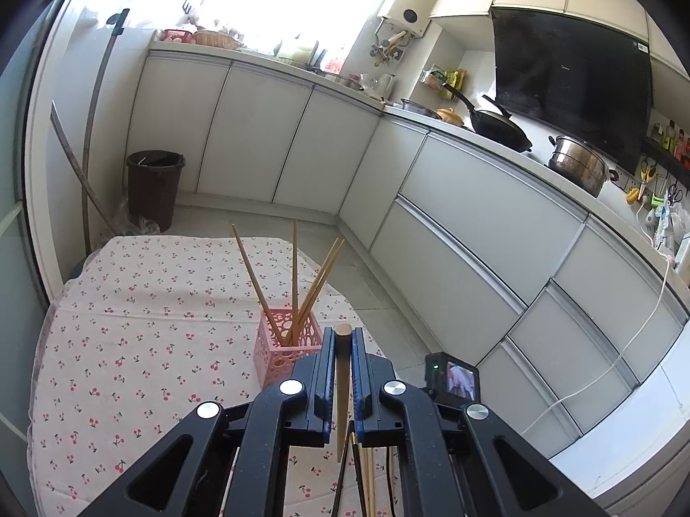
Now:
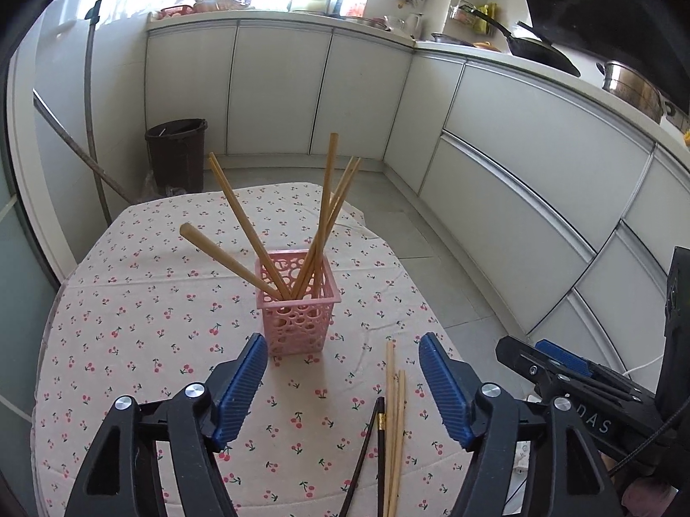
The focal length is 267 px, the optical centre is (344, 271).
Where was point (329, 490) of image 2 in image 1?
[322, 491]
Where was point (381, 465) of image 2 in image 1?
[358, 471]
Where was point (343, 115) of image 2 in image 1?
[308, 170]
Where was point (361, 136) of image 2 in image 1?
[321, 190]
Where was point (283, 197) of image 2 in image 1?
[260, 251]
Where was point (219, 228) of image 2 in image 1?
[208, 275]
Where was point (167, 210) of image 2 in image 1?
[156, 249]
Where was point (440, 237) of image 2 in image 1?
[386, 291]
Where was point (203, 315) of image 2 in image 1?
[202, 352]
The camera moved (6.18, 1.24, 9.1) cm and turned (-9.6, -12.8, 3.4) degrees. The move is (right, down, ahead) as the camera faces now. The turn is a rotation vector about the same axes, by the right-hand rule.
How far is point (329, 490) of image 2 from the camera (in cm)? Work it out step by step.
In image 1: (322, 491)
Lens distortion: too large to triangulate
Depth by eye ~ 19.6 cm
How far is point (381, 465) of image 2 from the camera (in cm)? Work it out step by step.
In image 1: (358, 471)
Lens distortion: too large to triangulate
Depth by eye ~ 22.1 cm
